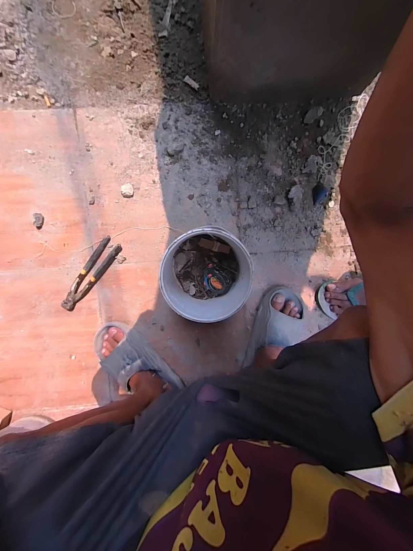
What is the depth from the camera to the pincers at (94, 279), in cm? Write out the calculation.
Opposite edges: (110, 239), (61, 307)
True span across the view: about 22.5 cm
Apparent span = sqrt((110 - 61)^2 + (307 - 239)^2) = 84 px
Focal length: about 230 px
Distance from the camera = focal length * true span / apparent span = 230 * 22.5 / 84 = 61.6 cm
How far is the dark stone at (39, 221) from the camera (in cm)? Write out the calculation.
Opposite edges: (38, 212), (38, 230)
True span across the view: about 4.4 cm
Apparent span = 230 - 212 = 18 px
Distance from the camera = focal length * true span / apparent span = 230 * 4.4 / 18 = 56.2 cm
